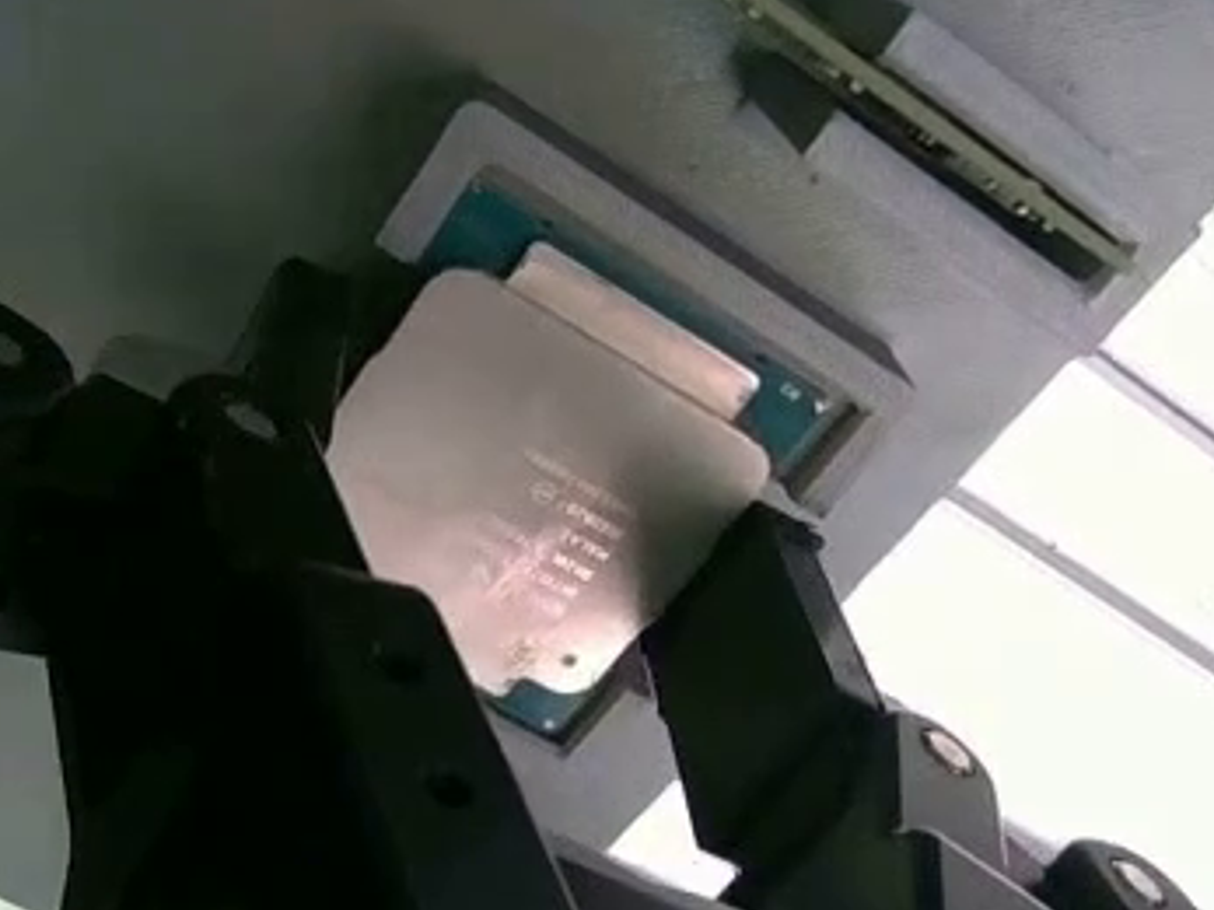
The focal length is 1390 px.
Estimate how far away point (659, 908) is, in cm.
8.7
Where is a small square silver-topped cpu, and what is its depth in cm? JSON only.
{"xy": [523, 477], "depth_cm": 14.7}
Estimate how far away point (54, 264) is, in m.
0.151
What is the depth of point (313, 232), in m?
0.149
